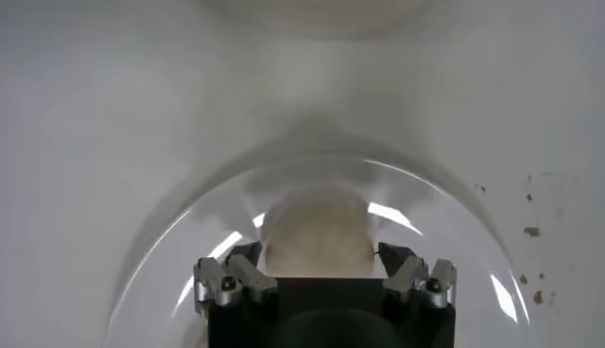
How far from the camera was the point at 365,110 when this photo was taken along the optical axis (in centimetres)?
25.3

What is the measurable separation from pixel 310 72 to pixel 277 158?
7.5cm

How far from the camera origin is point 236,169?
24.0 centimetres

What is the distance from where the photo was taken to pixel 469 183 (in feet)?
0.845

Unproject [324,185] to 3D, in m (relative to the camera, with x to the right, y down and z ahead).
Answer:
(0.014, 0.008, 0.235)

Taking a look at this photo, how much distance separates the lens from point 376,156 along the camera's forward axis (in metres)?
0.251

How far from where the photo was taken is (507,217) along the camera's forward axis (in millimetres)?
259

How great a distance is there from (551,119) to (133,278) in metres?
0.359

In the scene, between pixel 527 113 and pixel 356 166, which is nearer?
pixel 356 166

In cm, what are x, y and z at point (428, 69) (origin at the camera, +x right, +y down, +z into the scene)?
(10.4, -8.9, 26.0)

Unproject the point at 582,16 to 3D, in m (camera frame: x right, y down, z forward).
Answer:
(0.249, -0.142, 0.277)

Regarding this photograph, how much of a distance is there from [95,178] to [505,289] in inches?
12.96

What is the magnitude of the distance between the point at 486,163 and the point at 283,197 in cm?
17.4

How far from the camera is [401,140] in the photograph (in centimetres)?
25.4

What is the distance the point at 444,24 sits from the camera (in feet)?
0.867

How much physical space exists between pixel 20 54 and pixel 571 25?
1.503ft

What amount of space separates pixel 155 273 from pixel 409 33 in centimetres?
27.3

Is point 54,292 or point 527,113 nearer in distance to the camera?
point 54,292

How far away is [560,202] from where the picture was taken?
0.867 feet

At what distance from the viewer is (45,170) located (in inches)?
9.02
